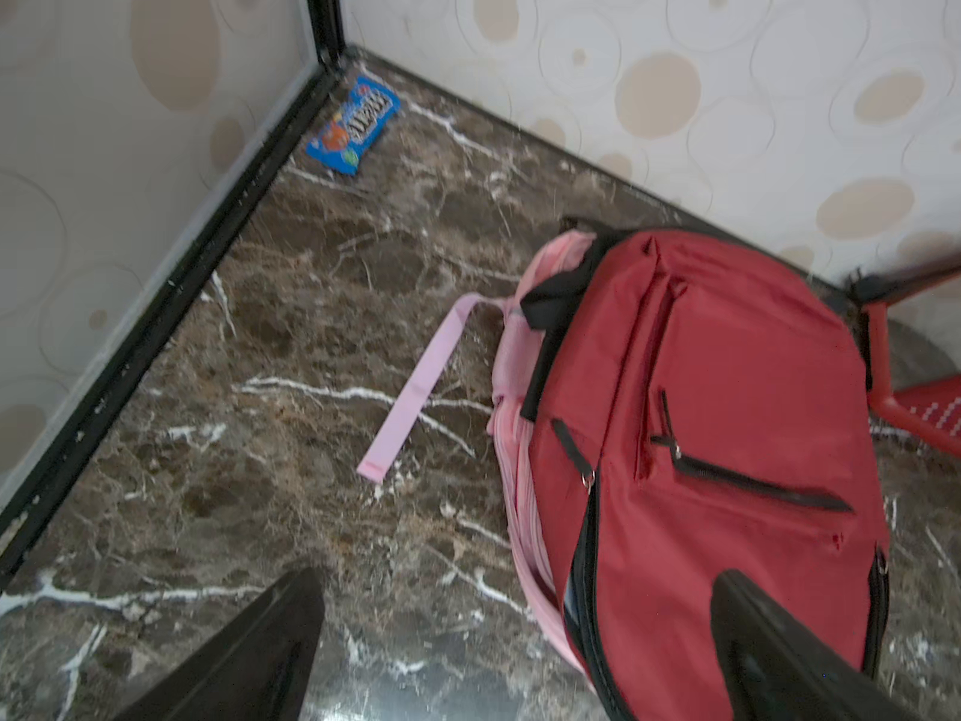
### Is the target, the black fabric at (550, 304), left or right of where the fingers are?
right

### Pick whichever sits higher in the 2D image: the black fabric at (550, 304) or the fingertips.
the black fabric at (550, 304)

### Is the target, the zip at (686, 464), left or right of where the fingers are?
right

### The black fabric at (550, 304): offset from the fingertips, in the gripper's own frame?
right by 3.5 cm; down by 3.7 cm; forward by 28.9 cm

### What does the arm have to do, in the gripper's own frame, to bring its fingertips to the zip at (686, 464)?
right by 14.8 cm; down by 14.1 cm; forward by 20.5 cm

